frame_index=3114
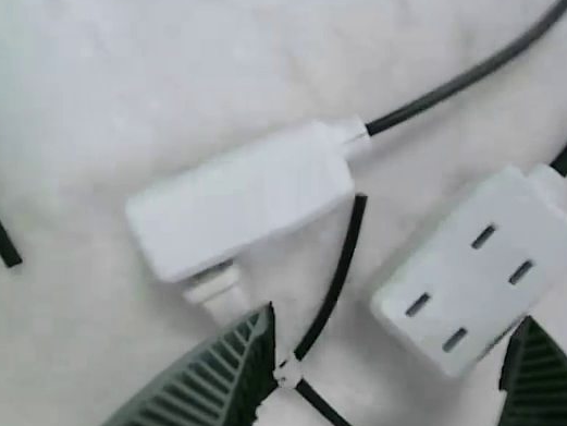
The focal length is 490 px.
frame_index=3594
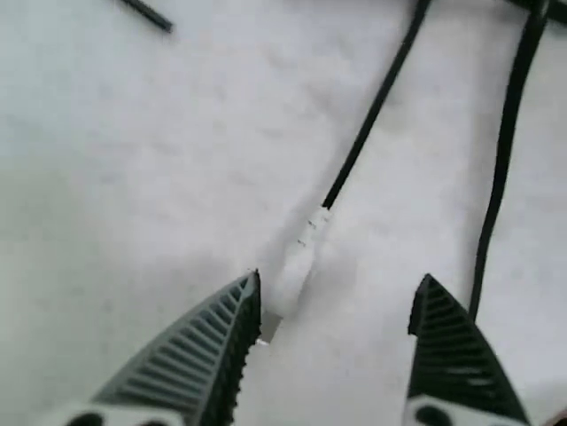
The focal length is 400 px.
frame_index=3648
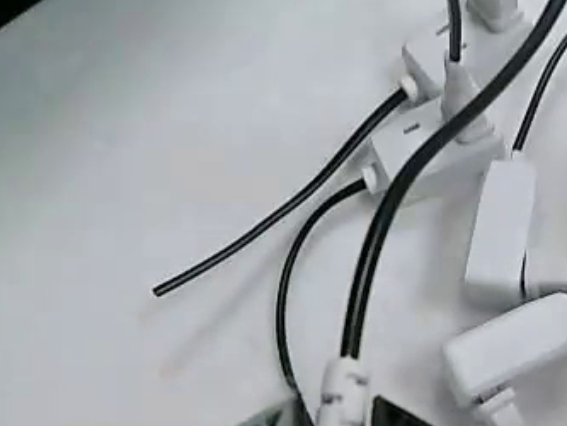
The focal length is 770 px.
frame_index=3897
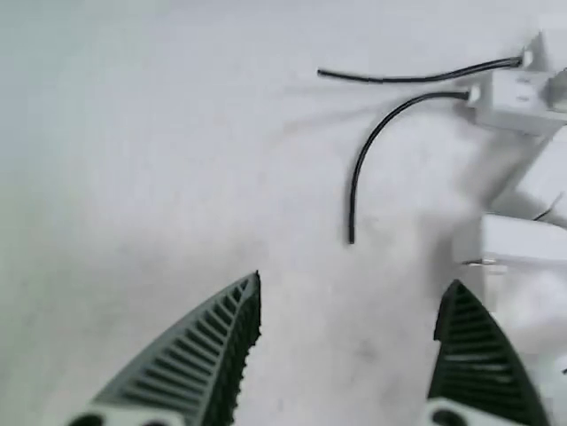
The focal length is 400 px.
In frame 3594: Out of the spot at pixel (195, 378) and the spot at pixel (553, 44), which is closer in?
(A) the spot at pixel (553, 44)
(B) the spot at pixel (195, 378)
B
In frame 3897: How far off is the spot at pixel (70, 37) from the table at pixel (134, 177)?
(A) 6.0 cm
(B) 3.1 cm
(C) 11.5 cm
C
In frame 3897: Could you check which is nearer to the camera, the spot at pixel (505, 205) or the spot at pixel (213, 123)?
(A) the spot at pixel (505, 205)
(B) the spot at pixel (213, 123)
A
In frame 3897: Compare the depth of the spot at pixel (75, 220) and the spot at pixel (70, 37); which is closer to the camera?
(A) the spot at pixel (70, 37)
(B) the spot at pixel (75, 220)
B
